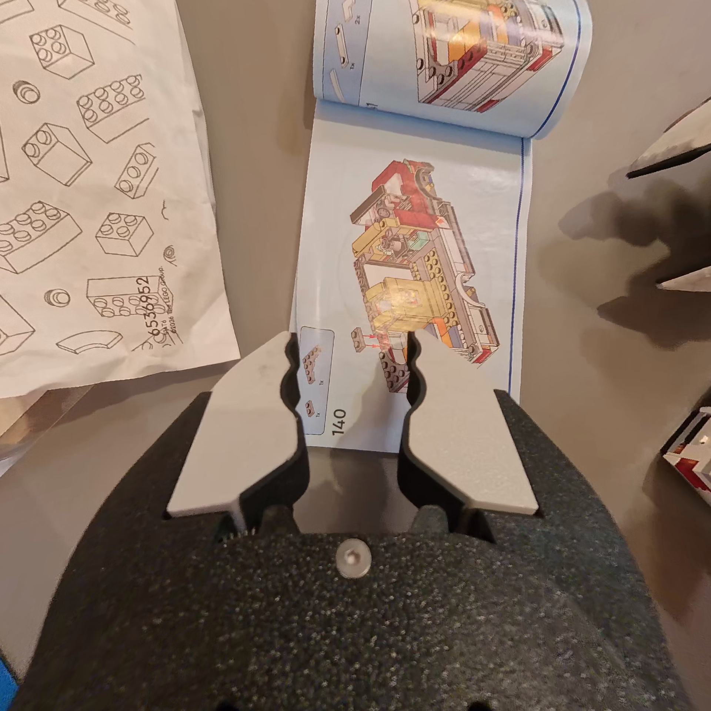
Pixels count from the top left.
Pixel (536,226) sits 18 centimeters from the camera.
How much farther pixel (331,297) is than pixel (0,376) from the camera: 6 centimeters.
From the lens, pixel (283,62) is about 17 centimeters away.
